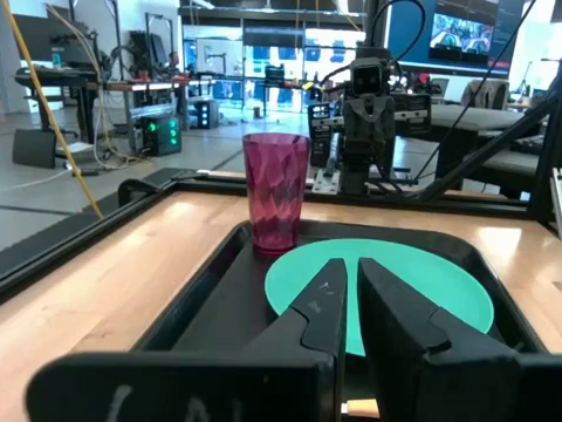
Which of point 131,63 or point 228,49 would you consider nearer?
point 131,63

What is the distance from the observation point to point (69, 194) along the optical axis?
3.316 meters

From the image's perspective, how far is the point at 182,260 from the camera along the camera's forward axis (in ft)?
1.655

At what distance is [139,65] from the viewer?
461.2 centimetres

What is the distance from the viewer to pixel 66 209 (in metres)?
2.983

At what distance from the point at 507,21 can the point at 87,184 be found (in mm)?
3462

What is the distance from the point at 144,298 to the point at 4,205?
3.206 meters

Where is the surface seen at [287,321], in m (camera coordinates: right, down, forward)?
(0.001, 0.020, 0.069)

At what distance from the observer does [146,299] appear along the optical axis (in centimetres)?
41.8

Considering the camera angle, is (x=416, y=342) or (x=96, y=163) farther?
(x=96, y=163)

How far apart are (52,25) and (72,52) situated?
0.875 ft

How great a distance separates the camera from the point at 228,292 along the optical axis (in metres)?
0.434

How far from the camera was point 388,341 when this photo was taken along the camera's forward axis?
71 mm

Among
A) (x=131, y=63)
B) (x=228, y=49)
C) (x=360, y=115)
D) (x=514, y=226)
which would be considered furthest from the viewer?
(x=228, y=49)

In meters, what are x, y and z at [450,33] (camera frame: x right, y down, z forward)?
(0.507, -0.532, 1.094)

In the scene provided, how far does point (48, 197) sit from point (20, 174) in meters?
0.871

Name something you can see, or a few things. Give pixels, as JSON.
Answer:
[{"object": "smooth plate", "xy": [405, 276]}]

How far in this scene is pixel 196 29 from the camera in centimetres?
527.7
